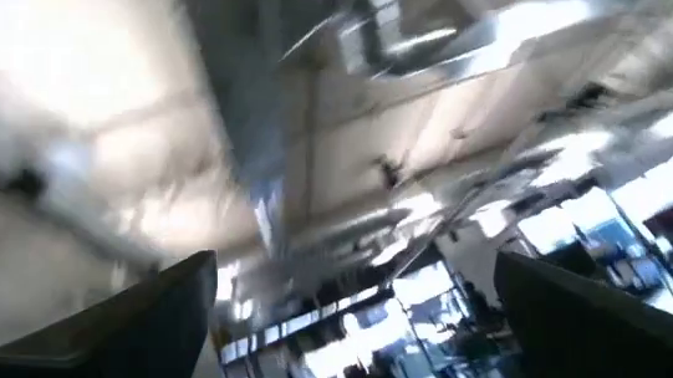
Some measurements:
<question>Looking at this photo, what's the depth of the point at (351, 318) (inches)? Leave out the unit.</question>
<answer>187</answer>
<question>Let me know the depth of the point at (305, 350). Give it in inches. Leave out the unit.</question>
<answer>184</answer>
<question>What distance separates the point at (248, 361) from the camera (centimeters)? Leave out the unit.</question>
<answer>471</answer>
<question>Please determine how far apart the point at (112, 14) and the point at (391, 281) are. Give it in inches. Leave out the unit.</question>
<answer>173</answer>
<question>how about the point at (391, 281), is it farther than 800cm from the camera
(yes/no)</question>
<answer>no</answer>
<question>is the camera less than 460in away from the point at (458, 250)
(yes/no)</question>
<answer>yes</answer>
